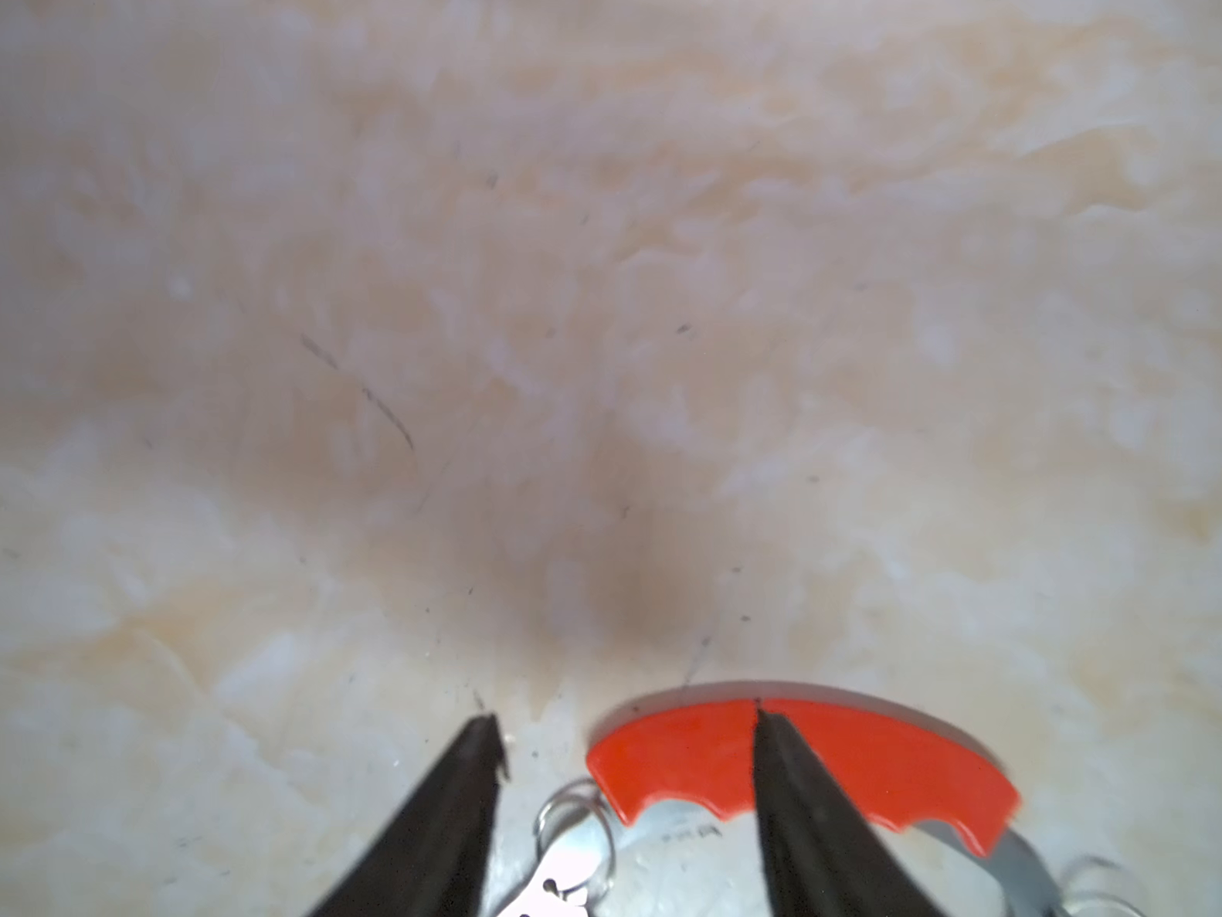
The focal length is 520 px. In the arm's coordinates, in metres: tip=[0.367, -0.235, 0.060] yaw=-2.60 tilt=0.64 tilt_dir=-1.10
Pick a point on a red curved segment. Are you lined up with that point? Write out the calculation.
Red curved segment: at (679, 753)
Where the gripper would land if lowered straight down: (609, 676)
Gap right in the picture ~ 0.019 m
Gap up in the picture ~ -0.019 m
Picture right, in the arm's axes = (cos(yaw), sin(yaw)) = (cos(-2.60), sin(-2.60)) = (-0.857, -0.516)
Picture up, in the arm's axes = (-sin(yaw), cos(yaw)) = (0.516, -0.857)
Move = gap right * picture right + gap up * picture up = 0.019 * (-0.857, -0.516) + (-0.019) * (0.516, -0.857) = (-0.026, 0.006) m
New position = tip + move = (0.367, -0.235) + (-0.026, 0.006) = (0.341, -0.229) m
Distance to move = sqrt((-0.026)**2 + 0.006**2) = 0.027 m
Lined up (within 0.02 m)? 0.027 >= 0.02, so no
